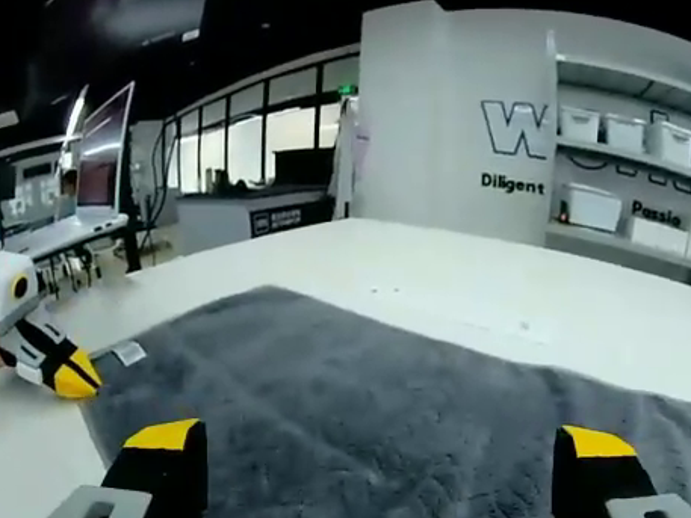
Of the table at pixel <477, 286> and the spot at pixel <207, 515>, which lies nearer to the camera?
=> The spot at pixel <207, 515>
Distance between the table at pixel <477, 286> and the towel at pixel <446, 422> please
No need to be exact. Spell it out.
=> Three hundred forty-six millimetres
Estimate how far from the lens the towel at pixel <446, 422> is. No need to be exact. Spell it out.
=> Two hundred thirteen millimetres
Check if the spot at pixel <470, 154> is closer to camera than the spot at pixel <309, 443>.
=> No
